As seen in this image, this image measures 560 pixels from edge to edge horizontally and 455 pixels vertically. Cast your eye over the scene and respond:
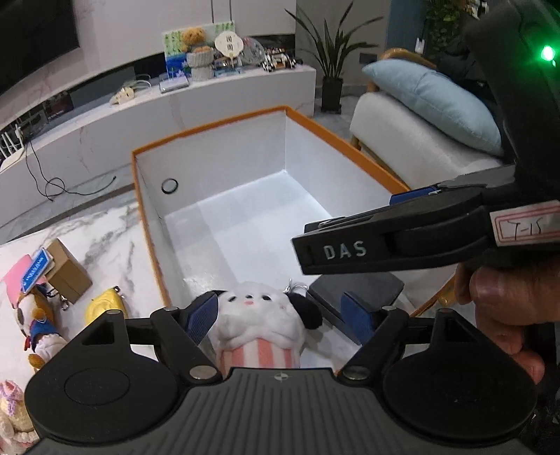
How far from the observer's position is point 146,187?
0.30m

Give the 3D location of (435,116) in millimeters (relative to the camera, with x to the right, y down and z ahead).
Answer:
(357, -275, 487)

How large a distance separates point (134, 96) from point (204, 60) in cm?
39.4

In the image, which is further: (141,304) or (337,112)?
(337,112)

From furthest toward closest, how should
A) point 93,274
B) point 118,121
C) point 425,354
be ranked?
point 118,121 > point 93,274 > point 425,354

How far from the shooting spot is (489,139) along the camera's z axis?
1.372ft

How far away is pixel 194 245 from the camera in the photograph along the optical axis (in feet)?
1.05

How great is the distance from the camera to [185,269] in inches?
11.72

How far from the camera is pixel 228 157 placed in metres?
0.34

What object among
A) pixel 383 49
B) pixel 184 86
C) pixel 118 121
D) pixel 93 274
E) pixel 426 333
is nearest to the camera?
pixel 426 333

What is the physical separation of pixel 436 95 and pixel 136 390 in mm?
668

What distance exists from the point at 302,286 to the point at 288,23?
157.5 cm

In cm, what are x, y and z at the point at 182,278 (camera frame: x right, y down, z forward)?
(-11.6, 5.1, 28.8)

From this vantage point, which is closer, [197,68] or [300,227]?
[300,227]

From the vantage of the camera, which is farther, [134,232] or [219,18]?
[219,18]

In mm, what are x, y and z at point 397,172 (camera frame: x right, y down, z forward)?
(325, -174, 672)

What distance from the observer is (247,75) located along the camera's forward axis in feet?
3.75

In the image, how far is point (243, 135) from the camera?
33.0 cm

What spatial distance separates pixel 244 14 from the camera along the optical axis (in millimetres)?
1050

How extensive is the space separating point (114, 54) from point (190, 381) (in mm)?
1531

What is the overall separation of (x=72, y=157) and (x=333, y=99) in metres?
1.51

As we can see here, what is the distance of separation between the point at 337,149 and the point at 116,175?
123.3 cm

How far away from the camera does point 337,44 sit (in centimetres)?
116.8
